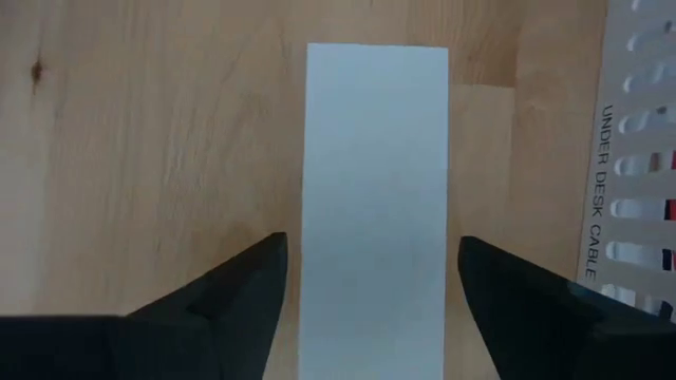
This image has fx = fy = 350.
- With x counting up from the image's left edge, would assigning the long white slotted plastic channel's x to the white strip by mistake give an x that is too small or too large? Format: JSON
- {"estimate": "too large"}
- Bucketing x into two bins where bin 0 is the left half, which does the long white slotted plastic channel fall in, column 0 or column 1? Format: JSON
- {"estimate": "column 1"}
- A scan reads the image's pixels row by row starting from the bottom. Which does it reach first, the white strip or the long white slotted plastic channel? Format: JSON
- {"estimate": "the long white slotted plastic channel"}
